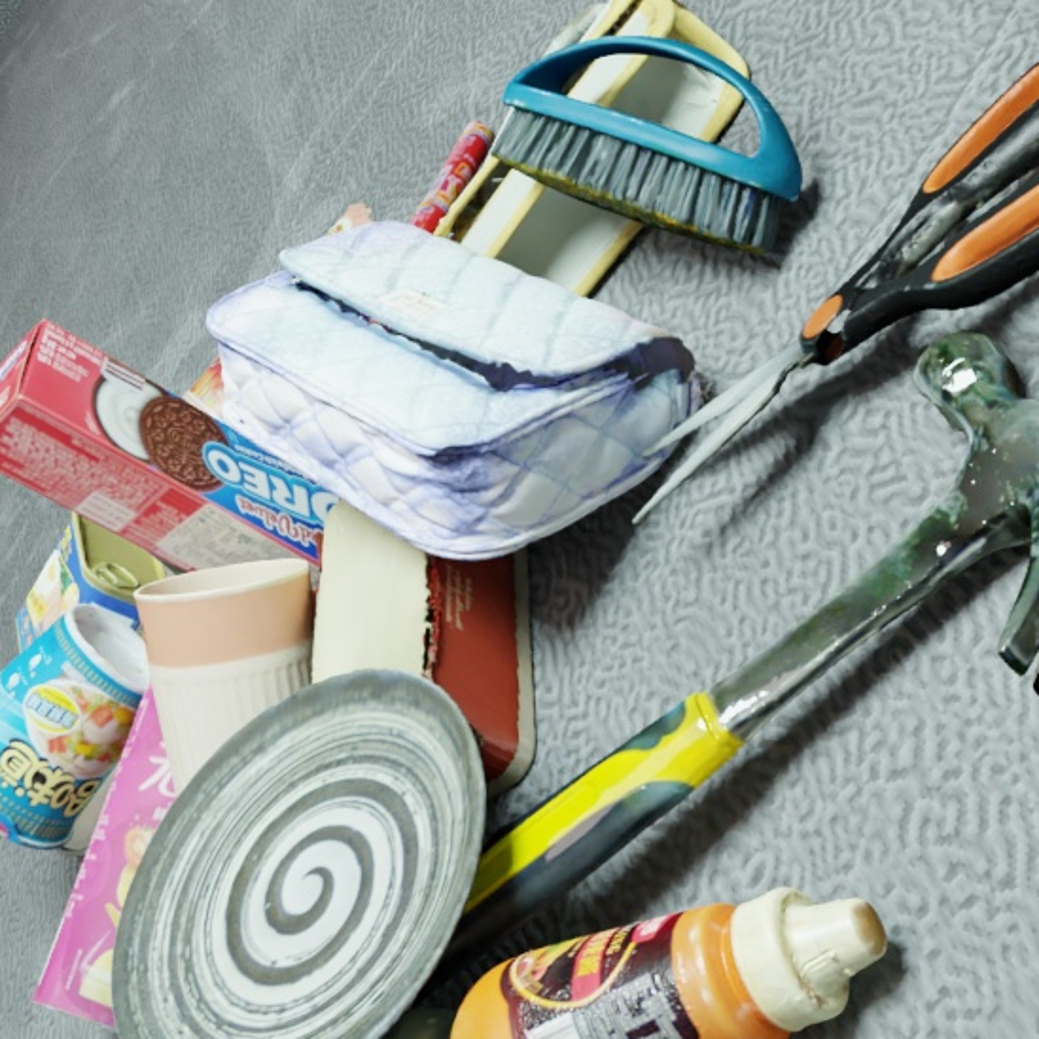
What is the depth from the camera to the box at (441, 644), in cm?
75.9
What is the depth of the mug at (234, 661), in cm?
82.5
